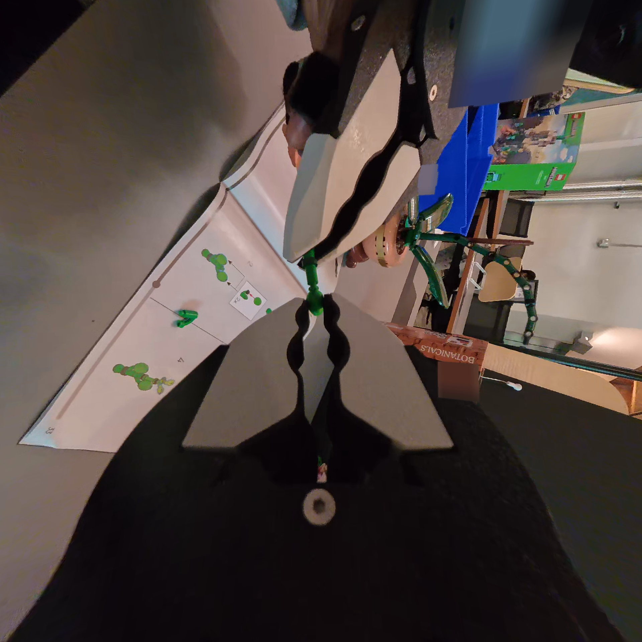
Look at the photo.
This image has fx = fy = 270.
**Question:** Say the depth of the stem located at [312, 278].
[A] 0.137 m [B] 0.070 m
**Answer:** A

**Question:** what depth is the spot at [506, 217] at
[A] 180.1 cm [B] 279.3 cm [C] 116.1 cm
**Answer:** B

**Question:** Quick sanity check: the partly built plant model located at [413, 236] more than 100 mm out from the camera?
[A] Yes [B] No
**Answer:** A

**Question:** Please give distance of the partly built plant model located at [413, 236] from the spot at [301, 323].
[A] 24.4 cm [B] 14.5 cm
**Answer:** A

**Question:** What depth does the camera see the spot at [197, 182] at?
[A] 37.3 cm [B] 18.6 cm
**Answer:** B

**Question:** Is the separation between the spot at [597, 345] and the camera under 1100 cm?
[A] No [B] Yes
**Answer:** B

